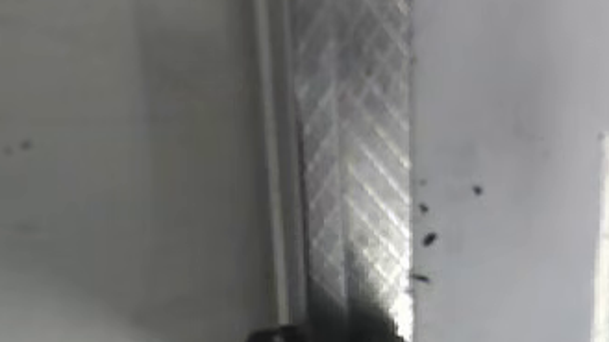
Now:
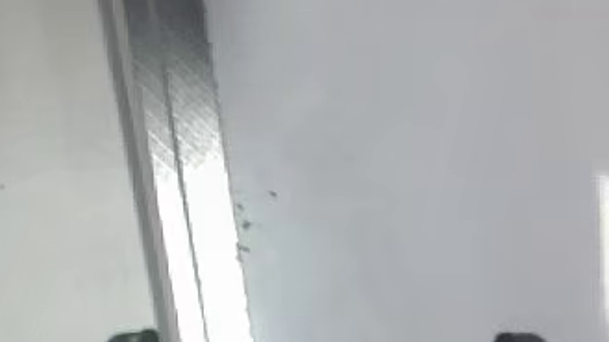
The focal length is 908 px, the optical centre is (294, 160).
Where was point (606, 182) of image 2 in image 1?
out of view
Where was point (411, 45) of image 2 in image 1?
out of view
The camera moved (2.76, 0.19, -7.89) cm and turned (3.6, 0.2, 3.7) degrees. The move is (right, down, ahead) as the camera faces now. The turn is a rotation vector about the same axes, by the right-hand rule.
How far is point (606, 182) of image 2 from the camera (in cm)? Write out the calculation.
Match in image 1: out of view, so can't triangulate
Estimated depth ≈ 22.8 cm
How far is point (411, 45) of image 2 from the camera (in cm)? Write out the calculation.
Match in image 1: out of view, so can't triangulate
Estimated depth ≈ 20.1 cm
